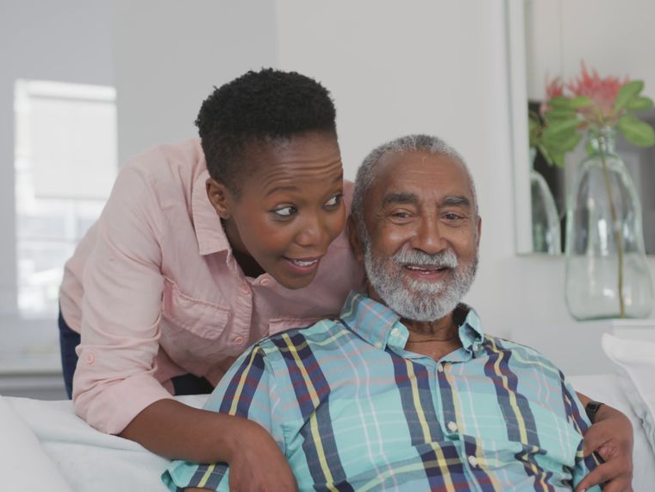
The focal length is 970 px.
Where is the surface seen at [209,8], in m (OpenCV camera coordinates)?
(-0.31, -0.63, 2.58)

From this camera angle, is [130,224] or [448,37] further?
[448,37]

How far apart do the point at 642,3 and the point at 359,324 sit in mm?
1904

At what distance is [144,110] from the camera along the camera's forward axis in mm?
2561

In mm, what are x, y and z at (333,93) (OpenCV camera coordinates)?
(15, -396, 2526)

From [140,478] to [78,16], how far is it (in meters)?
3.69

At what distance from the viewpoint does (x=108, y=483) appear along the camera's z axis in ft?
4.41

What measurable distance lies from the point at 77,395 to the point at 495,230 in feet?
5.18

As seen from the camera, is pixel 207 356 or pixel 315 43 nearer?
pixel 207 356

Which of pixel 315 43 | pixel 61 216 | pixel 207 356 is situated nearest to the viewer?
pixel 207 356

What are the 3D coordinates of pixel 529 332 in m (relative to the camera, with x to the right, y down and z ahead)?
(0.53, 0.23, 2.56)

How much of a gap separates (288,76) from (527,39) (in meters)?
1.61

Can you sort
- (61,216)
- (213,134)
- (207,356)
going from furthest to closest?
(61,216)
(207,356)
(213,134)

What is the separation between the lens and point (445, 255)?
1518 millimetres

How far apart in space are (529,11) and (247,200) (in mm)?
1800

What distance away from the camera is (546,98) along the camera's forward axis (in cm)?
281

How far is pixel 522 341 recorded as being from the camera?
102 inches

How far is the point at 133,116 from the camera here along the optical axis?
2564 millimetres

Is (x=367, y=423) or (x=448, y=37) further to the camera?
(x=448, y=37)

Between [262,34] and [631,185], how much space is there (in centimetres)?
110

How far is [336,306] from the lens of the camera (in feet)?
5.53

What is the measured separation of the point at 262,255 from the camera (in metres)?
1.32

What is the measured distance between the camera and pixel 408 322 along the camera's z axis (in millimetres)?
1583
